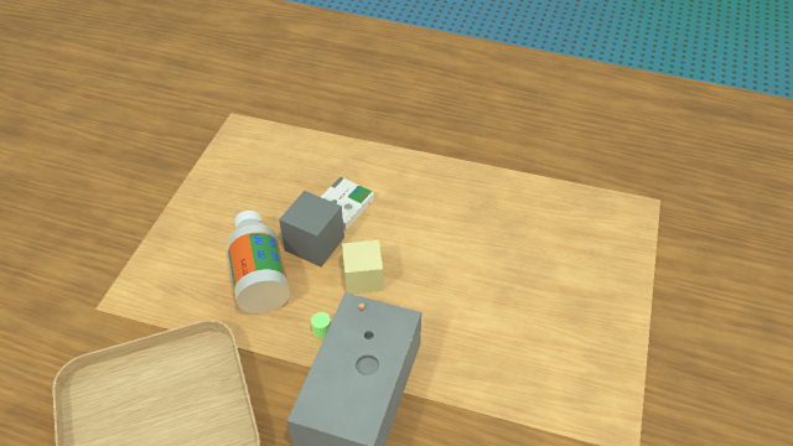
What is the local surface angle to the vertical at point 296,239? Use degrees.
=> 0 deg
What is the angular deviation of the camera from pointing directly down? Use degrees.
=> 41 deg
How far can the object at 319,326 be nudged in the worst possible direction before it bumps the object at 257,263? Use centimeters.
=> 3.7 centimetres
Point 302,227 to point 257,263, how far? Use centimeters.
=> 6.8 centimetres
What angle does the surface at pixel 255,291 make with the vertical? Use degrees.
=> 0 deg
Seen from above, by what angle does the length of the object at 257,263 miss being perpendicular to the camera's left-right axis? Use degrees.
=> 16 deg
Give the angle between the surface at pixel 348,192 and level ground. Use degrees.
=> 0 deg
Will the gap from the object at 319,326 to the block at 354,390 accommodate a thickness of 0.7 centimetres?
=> Yes
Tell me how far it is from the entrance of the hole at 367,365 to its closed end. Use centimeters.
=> 0.6 centimetres
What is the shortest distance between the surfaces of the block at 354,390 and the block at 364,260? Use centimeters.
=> 3.9 centimetres
